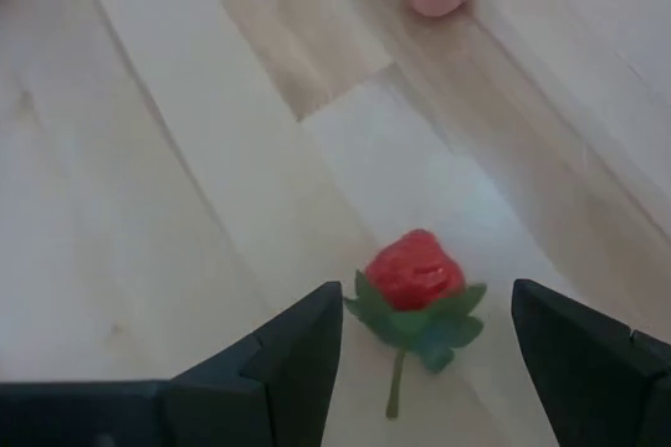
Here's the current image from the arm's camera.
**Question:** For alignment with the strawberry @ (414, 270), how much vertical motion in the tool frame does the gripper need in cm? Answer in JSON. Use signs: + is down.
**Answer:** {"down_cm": -0.4}

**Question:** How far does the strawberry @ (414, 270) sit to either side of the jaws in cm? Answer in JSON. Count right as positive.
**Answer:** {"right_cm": -0.4}

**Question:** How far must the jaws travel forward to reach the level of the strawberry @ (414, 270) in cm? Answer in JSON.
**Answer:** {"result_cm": 0.7}

